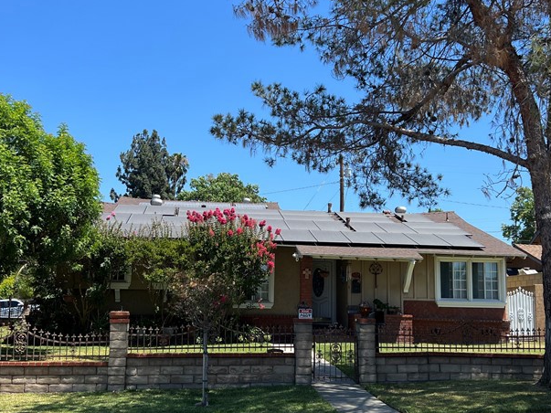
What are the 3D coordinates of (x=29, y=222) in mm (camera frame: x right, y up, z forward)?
(-4750, -312, 12719)

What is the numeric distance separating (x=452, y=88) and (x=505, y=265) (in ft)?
32.9

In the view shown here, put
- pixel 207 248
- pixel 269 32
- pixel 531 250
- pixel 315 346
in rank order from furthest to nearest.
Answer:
pixel 531 250 → pixel 207 248 → pixel 315 346 → pixel 269 32

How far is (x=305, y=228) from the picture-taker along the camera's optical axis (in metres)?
20.5

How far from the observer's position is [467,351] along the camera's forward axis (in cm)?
1260

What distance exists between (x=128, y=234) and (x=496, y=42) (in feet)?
35.3

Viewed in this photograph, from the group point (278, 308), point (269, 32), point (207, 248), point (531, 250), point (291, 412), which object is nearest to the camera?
point (291, 412)

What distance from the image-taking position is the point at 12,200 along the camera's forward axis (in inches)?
473

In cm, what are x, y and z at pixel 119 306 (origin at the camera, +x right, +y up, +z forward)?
(-440, -282, 1847)

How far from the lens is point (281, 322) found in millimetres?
18902

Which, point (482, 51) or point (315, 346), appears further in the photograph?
point (315, 346)

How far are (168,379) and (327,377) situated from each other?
9.63ft

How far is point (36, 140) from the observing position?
1365cm

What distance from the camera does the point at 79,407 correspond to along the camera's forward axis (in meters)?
9.84

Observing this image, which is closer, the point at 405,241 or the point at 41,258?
the point at 41,258

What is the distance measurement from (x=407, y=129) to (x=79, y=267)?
27.8 ft

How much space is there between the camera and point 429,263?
1995 cm

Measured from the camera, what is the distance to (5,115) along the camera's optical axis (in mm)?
13787

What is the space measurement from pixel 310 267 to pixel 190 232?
416 centimetres

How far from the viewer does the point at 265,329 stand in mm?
17705

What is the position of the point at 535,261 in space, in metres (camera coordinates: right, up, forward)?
(5.45, -1.16, 13.64)

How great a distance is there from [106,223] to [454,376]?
9770 millimetres
